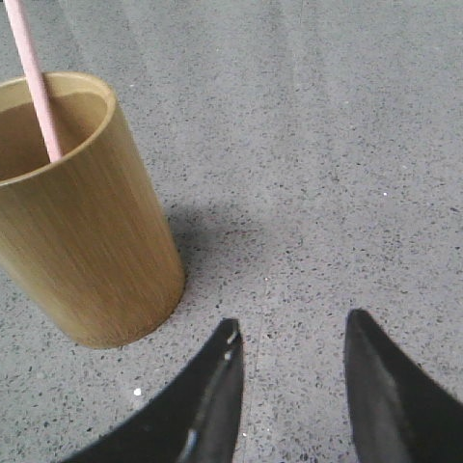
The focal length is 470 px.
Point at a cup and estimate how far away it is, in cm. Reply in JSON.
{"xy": [77, 231], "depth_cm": 20.4}
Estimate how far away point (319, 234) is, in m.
0.317
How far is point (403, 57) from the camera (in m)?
0.457
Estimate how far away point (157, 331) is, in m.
0.277
